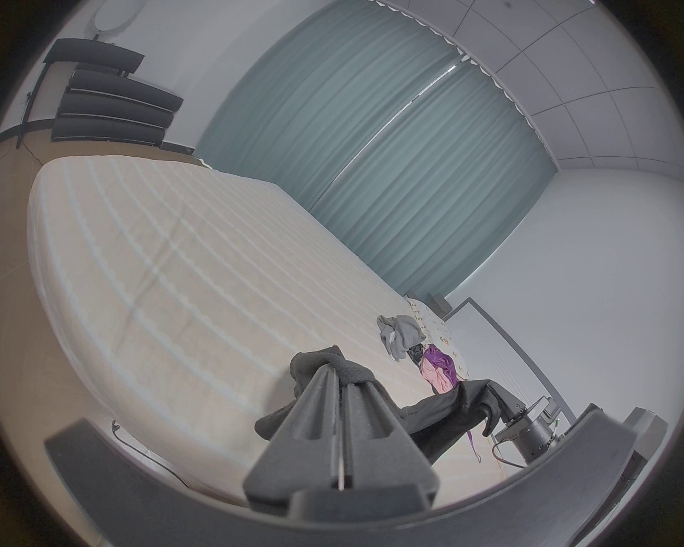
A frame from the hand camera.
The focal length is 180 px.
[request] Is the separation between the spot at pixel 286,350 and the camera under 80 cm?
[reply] yes
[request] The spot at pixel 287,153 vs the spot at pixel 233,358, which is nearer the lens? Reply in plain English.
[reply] The spot at pixel 233,358.
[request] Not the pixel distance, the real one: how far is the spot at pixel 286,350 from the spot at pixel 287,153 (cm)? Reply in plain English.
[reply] Around 181 cm.
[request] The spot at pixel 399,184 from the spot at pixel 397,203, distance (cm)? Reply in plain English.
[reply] It's about 18 cm.
